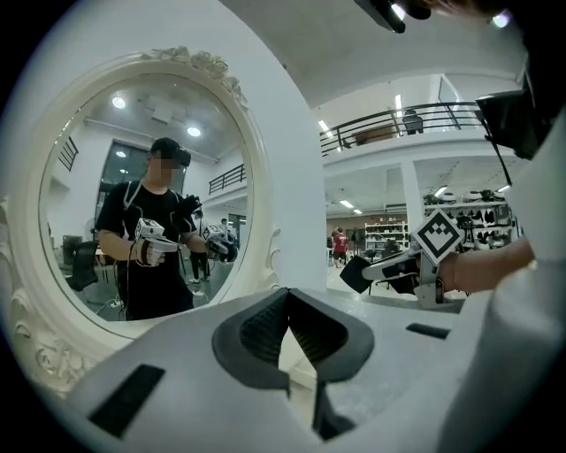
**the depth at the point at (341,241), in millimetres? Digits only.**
4816

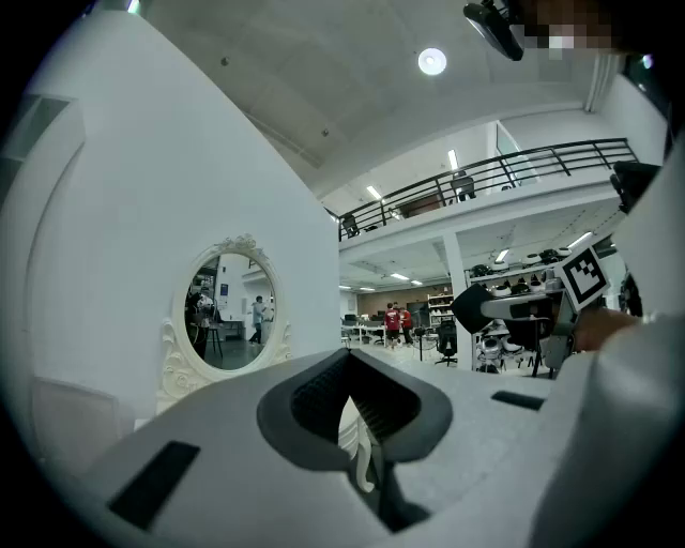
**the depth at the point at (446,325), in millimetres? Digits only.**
3311

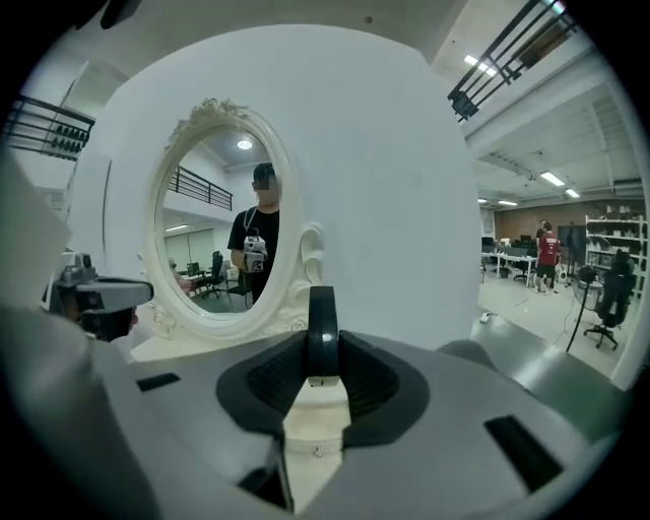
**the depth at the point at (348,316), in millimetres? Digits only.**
386

